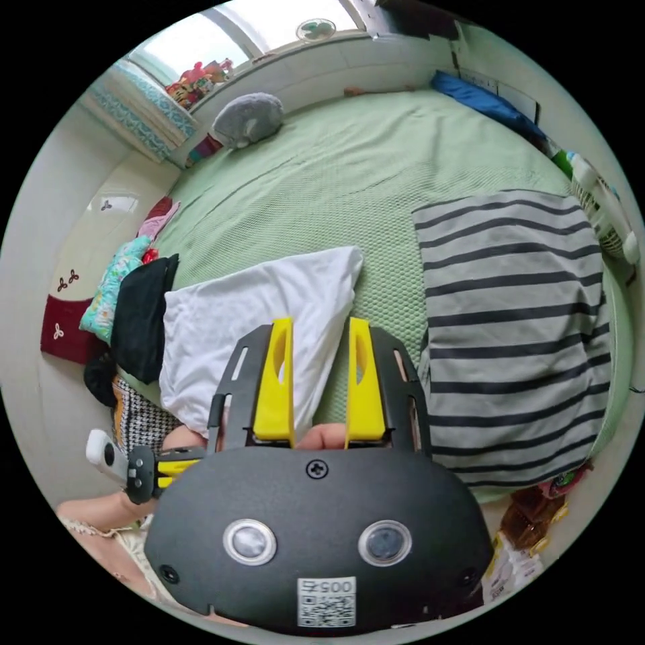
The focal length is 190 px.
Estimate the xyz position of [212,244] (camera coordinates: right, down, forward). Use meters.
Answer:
(-0.313, -0.224, 0.441)

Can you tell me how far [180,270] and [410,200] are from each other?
659 mm

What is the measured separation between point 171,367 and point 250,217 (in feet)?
1.425

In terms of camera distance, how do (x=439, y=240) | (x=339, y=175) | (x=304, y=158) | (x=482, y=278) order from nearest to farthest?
(x=482, y=278) < (x=439, y=240) < (x=339, y=175) < (x=304, y=158)

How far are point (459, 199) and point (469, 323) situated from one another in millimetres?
179

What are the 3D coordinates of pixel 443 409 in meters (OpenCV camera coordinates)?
(0.121, 0.087, 0.159)

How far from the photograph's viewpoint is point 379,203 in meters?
0.270

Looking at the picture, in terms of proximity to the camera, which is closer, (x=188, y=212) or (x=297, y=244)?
(x=297, y=244)

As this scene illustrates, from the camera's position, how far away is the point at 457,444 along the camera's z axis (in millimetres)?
142

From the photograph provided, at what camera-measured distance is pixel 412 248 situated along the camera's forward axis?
9.23 inches

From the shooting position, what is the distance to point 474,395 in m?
0.143

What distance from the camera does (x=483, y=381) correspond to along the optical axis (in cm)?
13.9

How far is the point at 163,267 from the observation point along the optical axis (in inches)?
17.70

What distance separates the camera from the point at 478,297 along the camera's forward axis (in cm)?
15.3

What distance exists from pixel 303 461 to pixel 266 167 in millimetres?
768

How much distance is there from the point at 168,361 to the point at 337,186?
1.930 feet

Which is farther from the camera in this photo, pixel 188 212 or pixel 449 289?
pixel 188 212

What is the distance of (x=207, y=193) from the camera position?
0.627 m

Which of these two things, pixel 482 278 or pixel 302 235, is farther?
pixel 302 235

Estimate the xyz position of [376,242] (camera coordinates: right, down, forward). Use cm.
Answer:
(7.7, -12.3, 25.8)

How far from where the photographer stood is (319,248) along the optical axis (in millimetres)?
294

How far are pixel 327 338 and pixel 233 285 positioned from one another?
0.243m

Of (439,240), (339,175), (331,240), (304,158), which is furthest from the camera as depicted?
(304,158)
